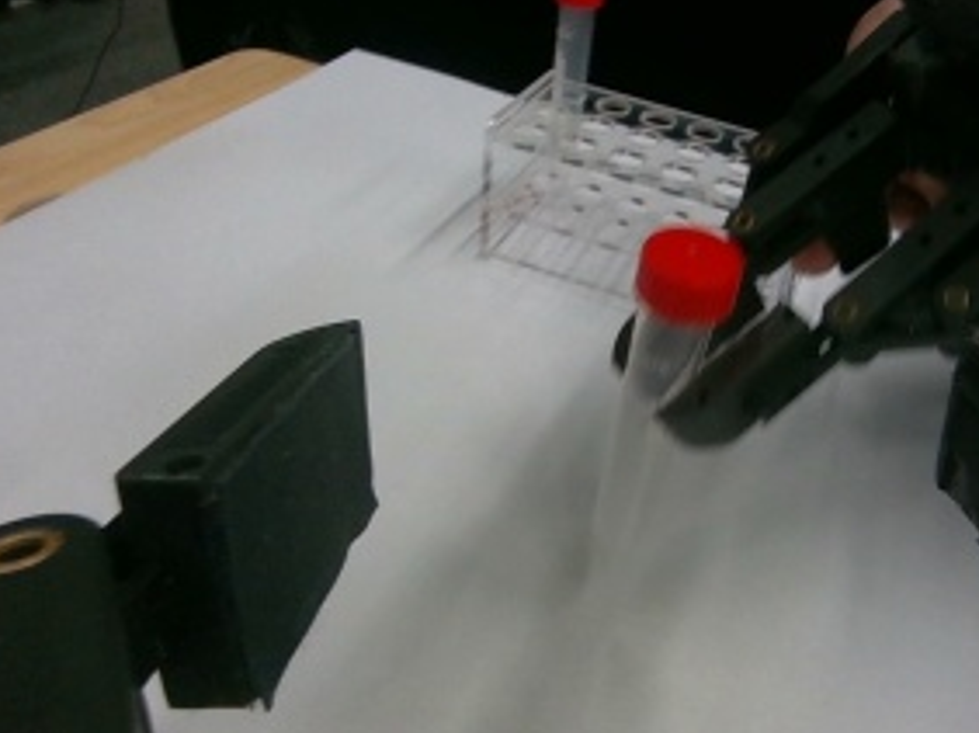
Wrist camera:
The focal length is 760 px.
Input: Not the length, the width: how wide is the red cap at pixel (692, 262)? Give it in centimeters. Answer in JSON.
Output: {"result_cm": 2.0}
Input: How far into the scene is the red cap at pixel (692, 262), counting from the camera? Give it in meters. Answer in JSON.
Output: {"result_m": 0.153}
